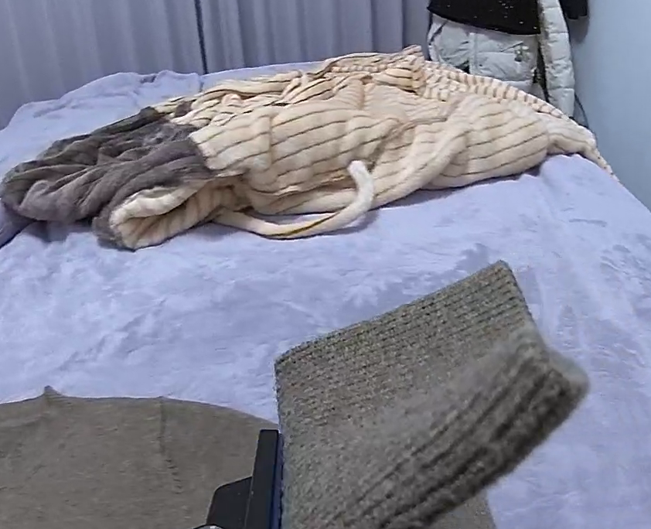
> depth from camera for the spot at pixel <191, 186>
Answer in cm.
Its depth is about 48.4 cm.
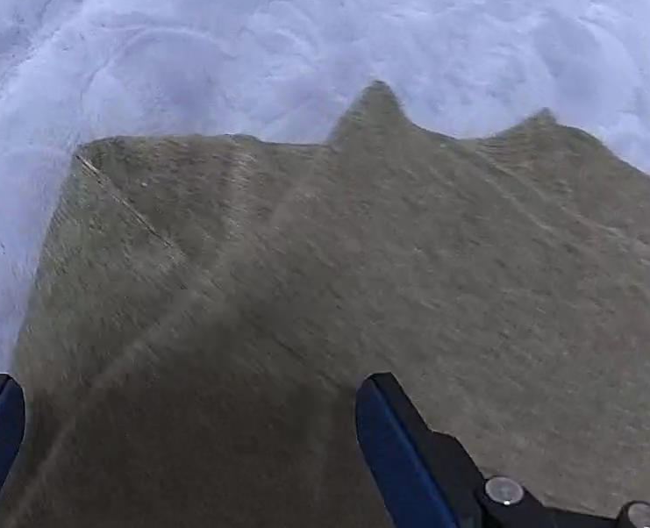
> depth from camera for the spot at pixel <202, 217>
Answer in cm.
Its depth is about 14.1 cm.
